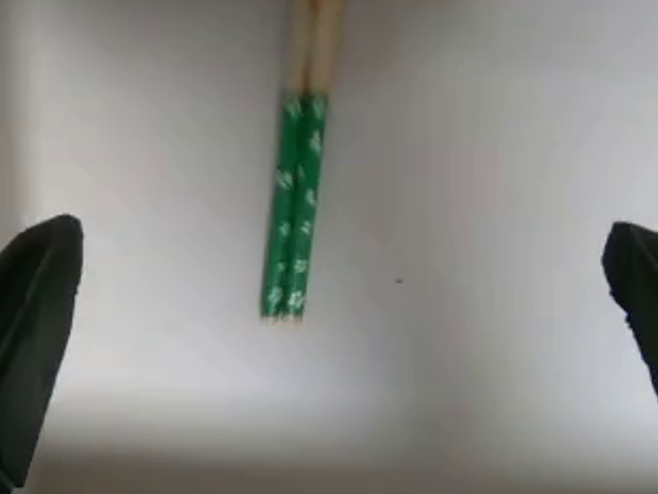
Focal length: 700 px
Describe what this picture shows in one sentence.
A pair of wooden chopsticks with green, white-patterned ends lies on a pale surface, with dark gripper fingers at the left and right edges.
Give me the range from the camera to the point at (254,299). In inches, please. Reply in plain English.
Estimated at 9.5 inches.
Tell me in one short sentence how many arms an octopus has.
An octopus has eight arms.
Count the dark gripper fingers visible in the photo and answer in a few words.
Two gripper fingers
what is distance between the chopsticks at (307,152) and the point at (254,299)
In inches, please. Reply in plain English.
I get 2.2 inches.
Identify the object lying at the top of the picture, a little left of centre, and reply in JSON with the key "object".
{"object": "chopsticks"}
